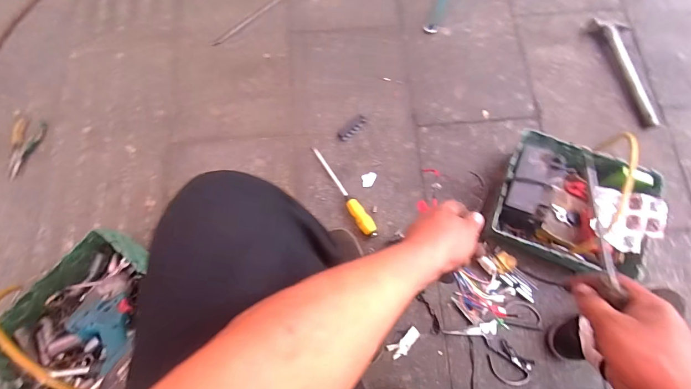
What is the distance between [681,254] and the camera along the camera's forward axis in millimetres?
741

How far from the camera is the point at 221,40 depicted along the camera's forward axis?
91.8 centimetres

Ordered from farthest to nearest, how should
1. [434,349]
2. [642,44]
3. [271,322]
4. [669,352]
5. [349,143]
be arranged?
[642,44], [349,143], [434,349], [669,352], [271,322]

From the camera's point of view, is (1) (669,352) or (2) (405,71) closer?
(1) (669,352)

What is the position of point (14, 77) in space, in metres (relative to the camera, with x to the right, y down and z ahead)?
(-0.894, -0.314, 0.907)

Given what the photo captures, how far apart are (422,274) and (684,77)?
40.22 inches

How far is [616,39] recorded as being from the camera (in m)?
0.849

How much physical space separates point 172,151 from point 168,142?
2.9 cm

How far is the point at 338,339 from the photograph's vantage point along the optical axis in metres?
0.246

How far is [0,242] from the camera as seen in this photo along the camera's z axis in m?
0.774

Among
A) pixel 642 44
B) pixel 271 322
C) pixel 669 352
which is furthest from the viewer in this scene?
pixel 642 44

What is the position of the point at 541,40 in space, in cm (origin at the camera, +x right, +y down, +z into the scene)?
(52.3, -40.9, 89.5)

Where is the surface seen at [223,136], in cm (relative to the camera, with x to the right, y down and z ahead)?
(-30.3, -14.3, 83.3)

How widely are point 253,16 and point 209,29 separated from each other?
0.127 meters

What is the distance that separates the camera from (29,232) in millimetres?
778

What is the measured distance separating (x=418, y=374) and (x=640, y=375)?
1.501ft

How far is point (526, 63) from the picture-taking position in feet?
2.871

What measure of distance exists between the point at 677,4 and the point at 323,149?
104.8 cm

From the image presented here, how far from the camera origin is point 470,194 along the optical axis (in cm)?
77.2

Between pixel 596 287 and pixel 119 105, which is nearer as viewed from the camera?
pixel 596 287

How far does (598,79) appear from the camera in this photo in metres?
0.848

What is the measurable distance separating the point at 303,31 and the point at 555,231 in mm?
789

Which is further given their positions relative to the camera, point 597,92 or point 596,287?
point 597,92
